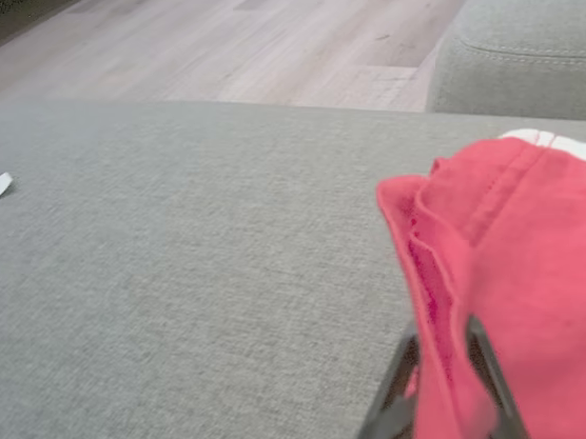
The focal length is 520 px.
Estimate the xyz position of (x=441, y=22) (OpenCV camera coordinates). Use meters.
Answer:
(0.359, -0.484, 1.295)

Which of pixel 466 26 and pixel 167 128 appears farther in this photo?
pixel 466 26

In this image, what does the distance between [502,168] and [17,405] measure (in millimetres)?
190

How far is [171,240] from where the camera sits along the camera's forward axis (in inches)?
9.88

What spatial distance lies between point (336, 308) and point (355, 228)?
0.149 feet

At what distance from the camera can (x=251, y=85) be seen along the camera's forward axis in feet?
4.295

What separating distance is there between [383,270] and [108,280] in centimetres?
11.7

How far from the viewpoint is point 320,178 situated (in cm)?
26.4

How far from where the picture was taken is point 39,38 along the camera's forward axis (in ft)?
6.617

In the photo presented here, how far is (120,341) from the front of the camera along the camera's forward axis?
0.208 meters

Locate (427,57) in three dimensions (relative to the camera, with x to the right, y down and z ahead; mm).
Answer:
(296, -361, 1173)

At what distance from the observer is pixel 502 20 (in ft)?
1.425

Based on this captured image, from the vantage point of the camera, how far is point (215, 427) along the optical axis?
0.164 metres

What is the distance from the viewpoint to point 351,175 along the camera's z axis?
26.0cm

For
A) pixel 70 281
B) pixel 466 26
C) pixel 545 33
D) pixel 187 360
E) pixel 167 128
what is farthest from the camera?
pixel 466 26

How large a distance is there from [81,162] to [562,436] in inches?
12.11

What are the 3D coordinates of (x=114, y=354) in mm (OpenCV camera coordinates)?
(-63, 49, 205)

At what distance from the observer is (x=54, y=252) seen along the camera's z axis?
271 mm

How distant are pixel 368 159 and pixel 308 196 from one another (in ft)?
0.127

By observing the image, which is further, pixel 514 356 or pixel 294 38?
pixel 294 38

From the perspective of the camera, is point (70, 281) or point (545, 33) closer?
point (70, 281)

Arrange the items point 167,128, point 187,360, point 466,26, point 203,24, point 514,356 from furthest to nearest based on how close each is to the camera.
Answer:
point 203,24, point 466,26, point 167,128, point 187,360, point 514,356

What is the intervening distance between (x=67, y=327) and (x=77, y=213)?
0.286 ft
